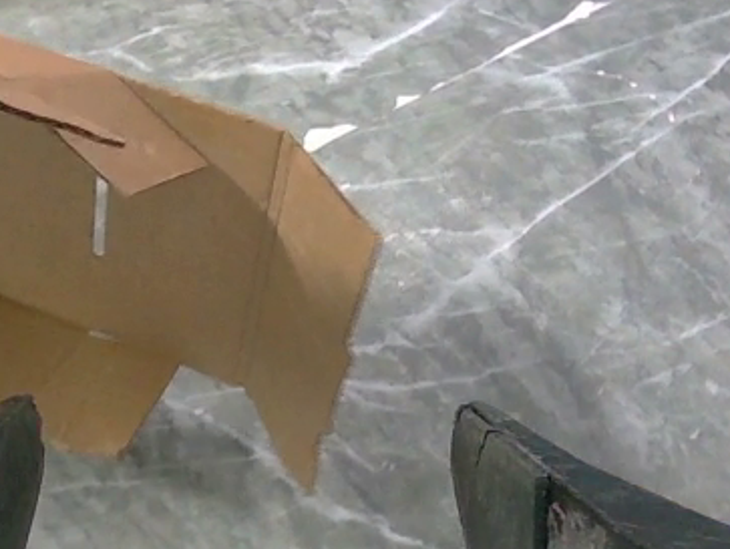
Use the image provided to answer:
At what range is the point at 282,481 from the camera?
0.831 feet

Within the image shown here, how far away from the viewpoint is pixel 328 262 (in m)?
0.193

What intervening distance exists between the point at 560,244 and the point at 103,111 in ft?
0.539

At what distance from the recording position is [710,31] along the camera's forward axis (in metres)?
0.329

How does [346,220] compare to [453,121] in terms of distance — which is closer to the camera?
[346,220]

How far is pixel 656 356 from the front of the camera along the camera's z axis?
0.858 feet

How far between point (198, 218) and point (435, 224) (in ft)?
0.339

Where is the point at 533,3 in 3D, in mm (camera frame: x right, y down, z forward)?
(70, -114, 350)

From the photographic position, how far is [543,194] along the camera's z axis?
11.78 inches

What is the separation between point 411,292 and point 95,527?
0.135 m

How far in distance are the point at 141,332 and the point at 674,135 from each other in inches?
8.06

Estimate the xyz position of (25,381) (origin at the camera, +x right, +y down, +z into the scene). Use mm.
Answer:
(-106, 33, 237)

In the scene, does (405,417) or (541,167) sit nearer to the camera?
(405,417)

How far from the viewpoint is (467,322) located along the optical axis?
0.904 feet

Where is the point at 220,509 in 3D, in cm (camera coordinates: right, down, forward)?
(-4.7, 7.7, 25.0)

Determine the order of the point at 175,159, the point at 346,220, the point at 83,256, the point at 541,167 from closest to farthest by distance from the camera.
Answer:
1. the point at 346,220
2. the point at 175,159
3. the point at 83,256
4. the point at 541,167

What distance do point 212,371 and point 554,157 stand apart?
151 mm

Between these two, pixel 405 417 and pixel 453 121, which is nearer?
pixel 405 417

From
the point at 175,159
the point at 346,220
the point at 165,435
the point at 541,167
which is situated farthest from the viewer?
the point at 541,167

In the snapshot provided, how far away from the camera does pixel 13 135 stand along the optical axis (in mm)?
231

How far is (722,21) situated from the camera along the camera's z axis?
33.1 cm

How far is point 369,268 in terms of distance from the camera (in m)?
0.178

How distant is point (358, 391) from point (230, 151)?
0.097m
